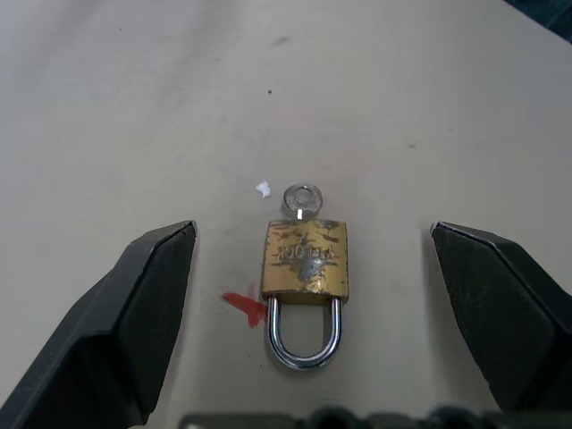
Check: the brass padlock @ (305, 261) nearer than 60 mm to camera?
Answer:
Nope.
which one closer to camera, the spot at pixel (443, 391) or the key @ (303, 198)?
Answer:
Of the key @ (303, 198) and the spot at pixel (443, 391), the one nearer the lens is the spot at pixel (443, 391).
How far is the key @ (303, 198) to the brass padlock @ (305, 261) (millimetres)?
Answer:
Measured in 3D, the distance from the key @ (303, 198) to the brass padlock @ (305, 261) is 27 mm.
